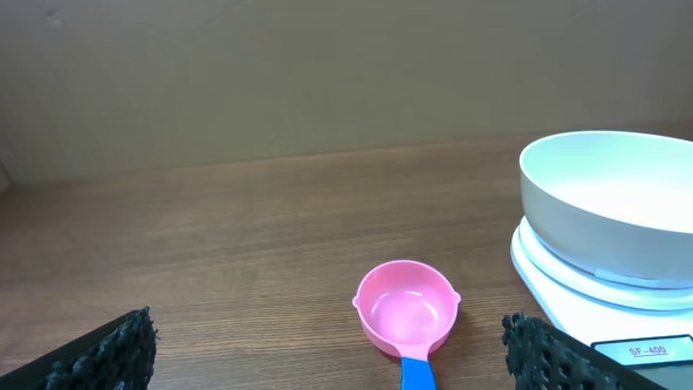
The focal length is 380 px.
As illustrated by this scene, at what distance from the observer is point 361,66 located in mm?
562

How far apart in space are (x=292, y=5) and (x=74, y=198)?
42.4 centimetres

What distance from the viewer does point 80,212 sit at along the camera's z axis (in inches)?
20.26

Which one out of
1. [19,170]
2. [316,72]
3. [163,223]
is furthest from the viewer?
[19,170]

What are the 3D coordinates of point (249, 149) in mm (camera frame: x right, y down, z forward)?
(-157, -74, 616)

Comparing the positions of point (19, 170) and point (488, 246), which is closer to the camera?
point (488, 246)

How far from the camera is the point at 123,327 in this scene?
0.269 ft

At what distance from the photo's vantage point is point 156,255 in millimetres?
415

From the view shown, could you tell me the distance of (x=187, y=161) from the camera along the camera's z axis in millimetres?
621

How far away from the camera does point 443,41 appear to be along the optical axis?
550 mm

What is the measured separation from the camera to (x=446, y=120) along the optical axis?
0.608 metres

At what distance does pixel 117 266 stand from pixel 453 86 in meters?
0.510

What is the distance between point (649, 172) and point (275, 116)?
46.9cm

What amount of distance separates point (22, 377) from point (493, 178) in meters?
0.516

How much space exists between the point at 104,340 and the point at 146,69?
1.885 feet

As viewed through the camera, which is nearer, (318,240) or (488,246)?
(488,246)

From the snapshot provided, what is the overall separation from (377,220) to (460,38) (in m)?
0.305

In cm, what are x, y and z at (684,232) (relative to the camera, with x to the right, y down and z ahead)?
(19.8, 2.2, 22.3)

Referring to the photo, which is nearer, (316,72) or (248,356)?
(248,356)

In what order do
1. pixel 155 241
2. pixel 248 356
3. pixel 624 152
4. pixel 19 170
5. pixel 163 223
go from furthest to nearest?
pixel 19 170 > pixel 163 223 > pixel 155 241 > pixel 624 152 > pixel 248 356

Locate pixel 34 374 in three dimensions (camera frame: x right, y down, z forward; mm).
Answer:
(-51, 30, 61)

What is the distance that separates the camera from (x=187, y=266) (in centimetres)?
39.5

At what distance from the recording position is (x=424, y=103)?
1.948 ft
